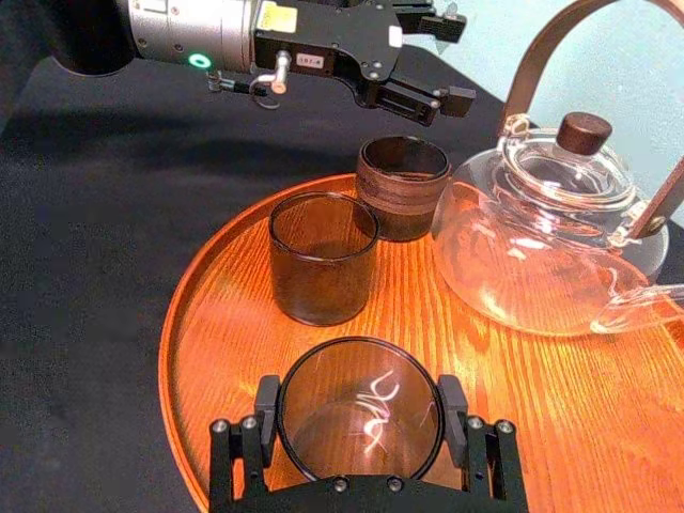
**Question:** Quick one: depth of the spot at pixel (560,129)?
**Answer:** 9.6 inches

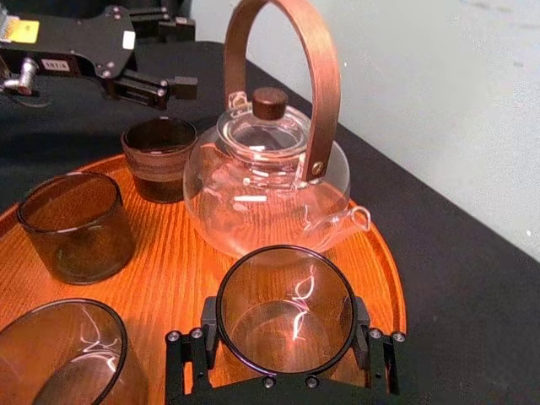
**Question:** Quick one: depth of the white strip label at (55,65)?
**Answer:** 10.5 inches

